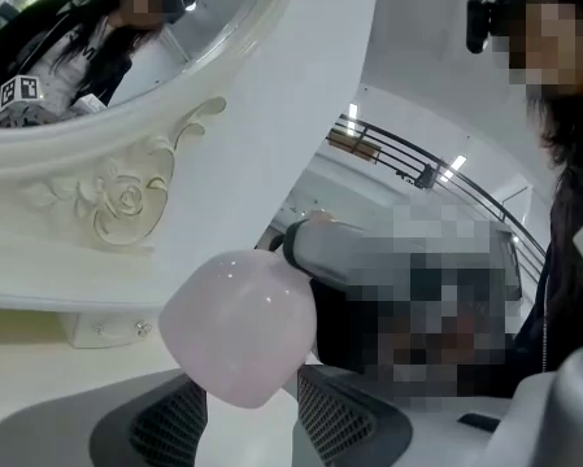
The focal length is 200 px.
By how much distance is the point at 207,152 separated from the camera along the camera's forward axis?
1.098 feet

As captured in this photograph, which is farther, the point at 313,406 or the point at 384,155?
the point at 384,155

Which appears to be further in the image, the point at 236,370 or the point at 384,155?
the point at 384,155

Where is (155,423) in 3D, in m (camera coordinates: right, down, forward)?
(-0.051, 0.072, 0.042)

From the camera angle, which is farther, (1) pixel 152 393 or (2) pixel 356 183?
(2) pixel 356 183

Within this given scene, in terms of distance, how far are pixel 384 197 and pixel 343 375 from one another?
2847 millimetres

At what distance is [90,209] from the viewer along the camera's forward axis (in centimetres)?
18.1

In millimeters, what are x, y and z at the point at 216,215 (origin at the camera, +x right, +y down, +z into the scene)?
(-184, -47, 464)

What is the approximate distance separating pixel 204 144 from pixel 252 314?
0.335 m

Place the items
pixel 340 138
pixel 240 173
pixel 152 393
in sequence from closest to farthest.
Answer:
pixel 152 393 → pixel 240 173 → pixel 340 138

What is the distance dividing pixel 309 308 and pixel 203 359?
0.194ft

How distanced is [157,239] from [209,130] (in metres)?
0.220

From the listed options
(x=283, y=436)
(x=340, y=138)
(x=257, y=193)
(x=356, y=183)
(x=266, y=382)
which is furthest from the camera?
(x=340, y=138)

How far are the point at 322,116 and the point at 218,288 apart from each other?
2.739 ft

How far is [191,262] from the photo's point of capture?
45.5 centimetres

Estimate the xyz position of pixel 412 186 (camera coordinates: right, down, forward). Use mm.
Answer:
(1643, -679, 2552)

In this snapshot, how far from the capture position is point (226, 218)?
0.515m

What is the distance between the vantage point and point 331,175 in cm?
283.8

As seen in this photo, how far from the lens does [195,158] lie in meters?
0.316

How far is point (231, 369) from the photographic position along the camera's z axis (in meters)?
0.073

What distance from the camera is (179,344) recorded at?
0.074m

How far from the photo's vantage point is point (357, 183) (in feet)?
8.958

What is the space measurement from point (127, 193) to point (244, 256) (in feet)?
0.800
